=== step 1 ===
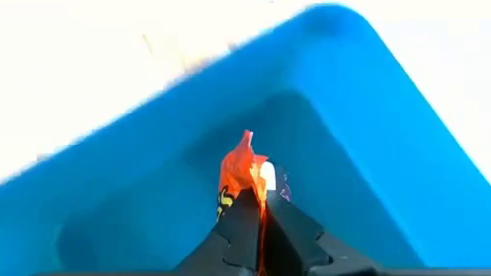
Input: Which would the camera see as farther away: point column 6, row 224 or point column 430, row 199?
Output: point column 430, row 199
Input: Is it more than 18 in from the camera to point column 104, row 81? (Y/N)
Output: N.
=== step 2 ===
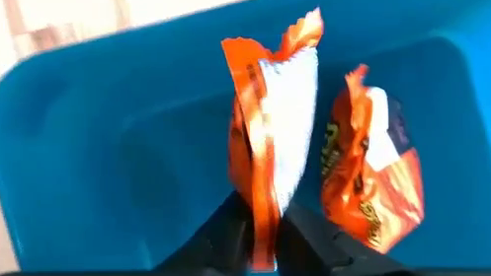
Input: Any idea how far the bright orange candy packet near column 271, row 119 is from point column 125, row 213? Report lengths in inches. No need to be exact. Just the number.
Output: 4
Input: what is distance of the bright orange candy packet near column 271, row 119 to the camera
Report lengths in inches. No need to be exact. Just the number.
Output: 3
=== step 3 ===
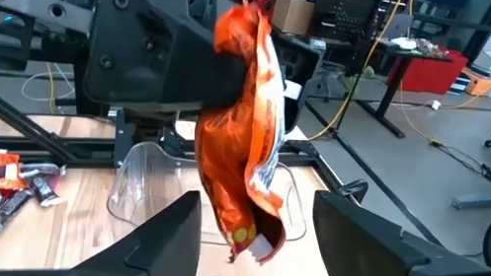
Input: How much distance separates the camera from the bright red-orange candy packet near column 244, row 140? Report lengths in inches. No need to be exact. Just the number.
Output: 4
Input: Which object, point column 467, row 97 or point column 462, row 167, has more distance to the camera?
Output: point column 467, row 97
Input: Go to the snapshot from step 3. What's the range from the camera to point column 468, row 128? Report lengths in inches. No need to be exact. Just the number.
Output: 146
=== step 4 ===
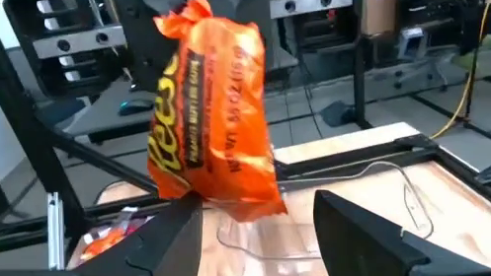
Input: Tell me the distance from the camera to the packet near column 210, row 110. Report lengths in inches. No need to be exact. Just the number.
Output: 4
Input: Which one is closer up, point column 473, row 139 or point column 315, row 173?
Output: point column 315, row 173
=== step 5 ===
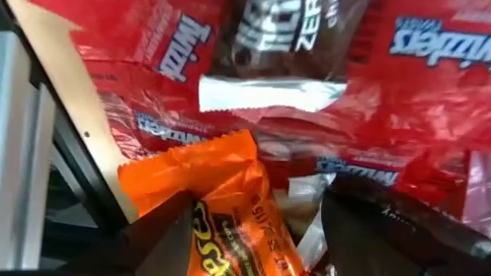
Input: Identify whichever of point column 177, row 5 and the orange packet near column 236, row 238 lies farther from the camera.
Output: orange packet near column 236, row 238
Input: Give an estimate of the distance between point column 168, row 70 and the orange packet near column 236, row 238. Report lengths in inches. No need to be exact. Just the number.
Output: 2
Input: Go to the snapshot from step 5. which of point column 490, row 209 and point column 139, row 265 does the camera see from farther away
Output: point column 490, row 209
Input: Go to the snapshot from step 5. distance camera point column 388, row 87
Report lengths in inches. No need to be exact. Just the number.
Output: 3
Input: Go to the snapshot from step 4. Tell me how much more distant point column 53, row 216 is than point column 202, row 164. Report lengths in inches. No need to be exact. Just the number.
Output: 19
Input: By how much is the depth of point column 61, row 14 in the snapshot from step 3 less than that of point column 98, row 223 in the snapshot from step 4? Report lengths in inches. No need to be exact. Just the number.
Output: 20
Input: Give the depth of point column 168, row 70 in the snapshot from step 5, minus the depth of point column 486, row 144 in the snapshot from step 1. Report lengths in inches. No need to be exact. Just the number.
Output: -5
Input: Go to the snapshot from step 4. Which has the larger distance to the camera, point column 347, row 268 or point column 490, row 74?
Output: point column 490, row 74
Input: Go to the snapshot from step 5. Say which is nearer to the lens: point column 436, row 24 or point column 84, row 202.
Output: point column 436, row 24
